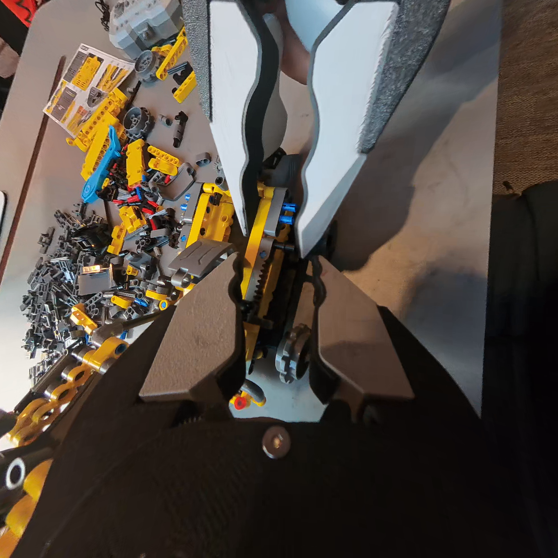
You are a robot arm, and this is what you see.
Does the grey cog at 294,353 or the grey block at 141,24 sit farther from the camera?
the grey block

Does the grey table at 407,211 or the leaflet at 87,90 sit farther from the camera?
the leaflet

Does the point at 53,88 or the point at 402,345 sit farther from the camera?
the point at 53,88

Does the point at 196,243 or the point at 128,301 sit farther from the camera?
the point at 128,301

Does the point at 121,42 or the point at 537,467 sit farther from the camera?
the point at 121,42

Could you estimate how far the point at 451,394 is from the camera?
63 millimetres

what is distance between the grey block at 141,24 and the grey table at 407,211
376 millimetres

